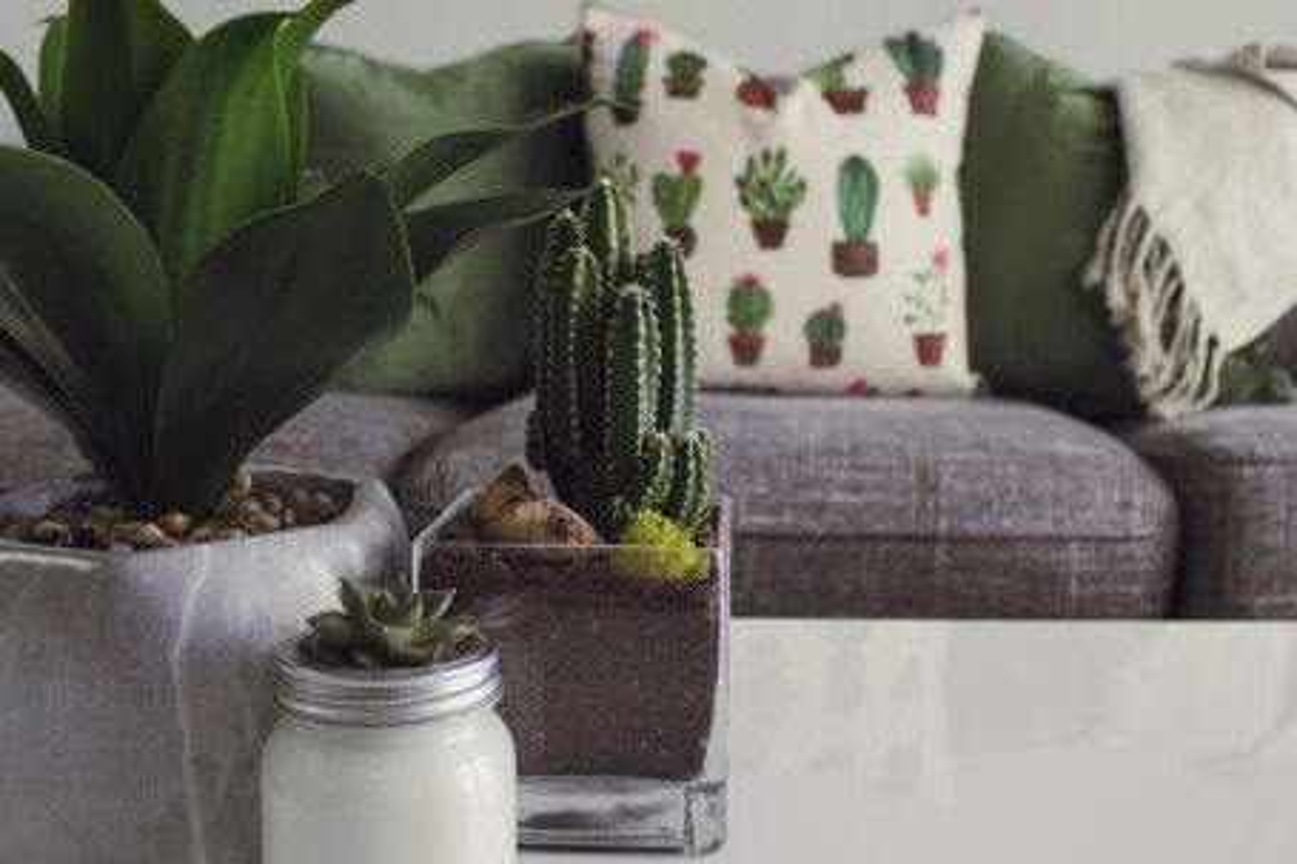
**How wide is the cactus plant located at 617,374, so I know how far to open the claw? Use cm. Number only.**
6.7

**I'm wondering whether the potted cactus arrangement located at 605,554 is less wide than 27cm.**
Yes

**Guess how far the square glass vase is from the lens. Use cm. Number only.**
107.3

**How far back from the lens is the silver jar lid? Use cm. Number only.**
91.2

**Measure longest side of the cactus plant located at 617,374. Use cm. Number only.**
13.8

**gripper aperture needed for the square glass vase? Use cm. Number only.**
9.7

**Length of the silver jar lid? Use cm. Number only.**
7.6

